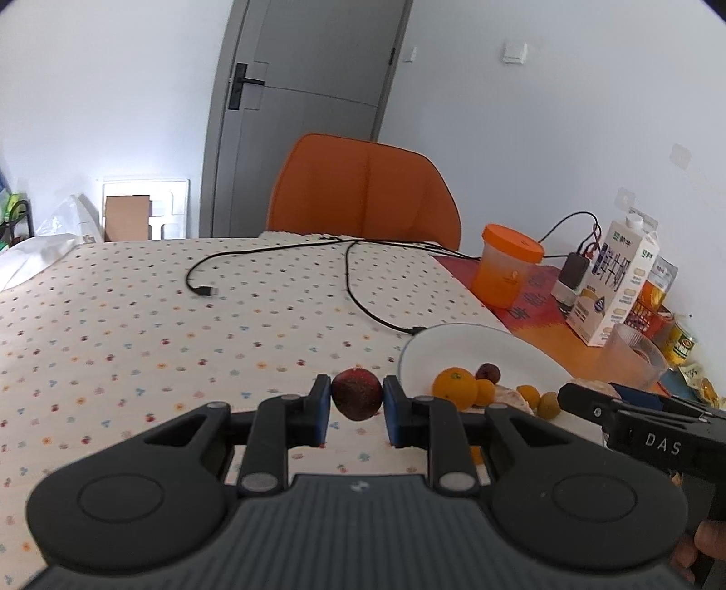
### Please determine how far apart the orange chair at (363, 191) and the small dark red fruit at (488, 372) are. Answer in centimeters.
About 58.8 cm.

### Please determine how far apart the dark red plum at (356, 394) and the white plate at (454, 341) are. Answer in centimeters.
About 21.5 cm.

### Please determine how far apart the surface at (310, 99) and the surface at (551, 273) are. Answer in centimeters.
About 136.3 cm.

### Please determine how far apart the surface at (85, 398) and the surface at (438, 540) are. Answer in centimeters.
About 27.6 cm.

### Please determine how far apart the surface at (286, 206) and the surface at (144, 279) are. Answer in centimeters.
About 35.8 cm.

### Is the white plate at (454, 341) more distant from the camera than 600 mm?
no

